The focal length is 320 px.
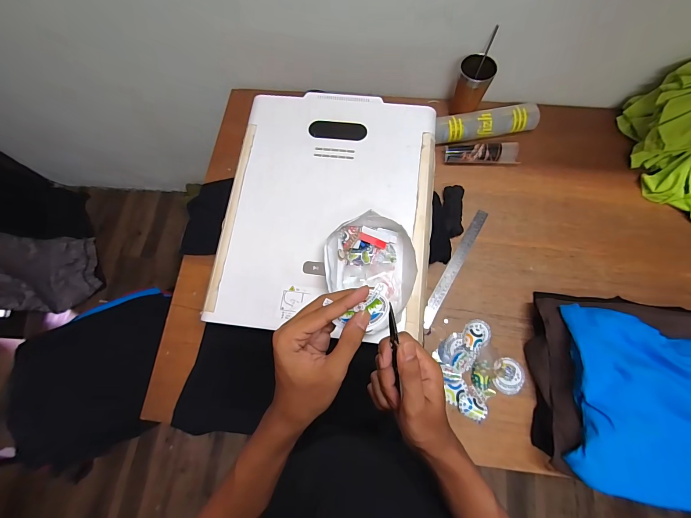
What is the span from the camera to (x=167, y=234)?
5.599 feet

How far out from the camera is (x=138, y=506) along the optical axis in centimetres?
133.2

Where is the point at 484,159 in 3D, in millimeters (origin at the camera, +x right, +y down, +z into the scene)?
(349, -252, 801)

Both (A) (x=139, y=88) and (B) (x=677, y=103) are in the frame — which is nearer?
(B) (x=677, y=103)

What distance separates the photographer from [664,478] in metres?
0.590

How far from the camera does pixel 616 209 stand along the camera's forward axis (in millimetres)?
761

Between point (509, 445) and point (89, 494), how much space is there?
1.691m

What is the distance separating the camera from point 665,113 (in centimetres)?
70.9

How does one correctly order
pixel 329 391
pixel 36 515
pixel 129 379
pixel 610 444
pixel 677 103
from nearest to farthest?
pixel 329 391 < pixel 610 444 < pixel 677 103 < pixel 129 379 < pixel 36 515

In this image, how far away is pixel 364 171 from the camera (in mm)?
641

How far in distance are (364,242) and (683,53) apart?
840 millimetres

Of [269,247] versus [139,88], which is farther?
[139,88]

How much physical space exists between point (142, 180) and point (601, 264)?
2011 millimetres

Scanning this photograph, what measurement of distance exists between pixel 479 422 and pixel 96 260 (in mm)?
1894

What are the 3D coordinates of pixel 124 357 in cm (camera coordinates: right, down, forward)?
(-69.8, 31.1, 100.2)

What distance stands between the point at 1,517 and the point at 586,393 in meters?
2.161

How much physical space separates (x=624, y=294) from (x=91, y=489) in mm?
2022

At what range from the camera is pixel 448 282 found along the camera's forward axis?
742 millimetres

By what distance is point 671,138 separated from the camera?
703mm

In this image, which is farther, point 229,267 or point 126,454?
point 126,454

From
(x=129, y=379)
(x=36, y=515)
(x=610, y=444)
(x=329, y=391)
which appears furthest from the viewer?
(x=36, y=515)

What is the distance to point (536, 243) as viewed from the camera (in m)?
0.771

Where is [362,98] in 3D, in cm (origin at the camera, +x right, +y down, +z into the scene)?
(3.7, -35.0, 69.1)
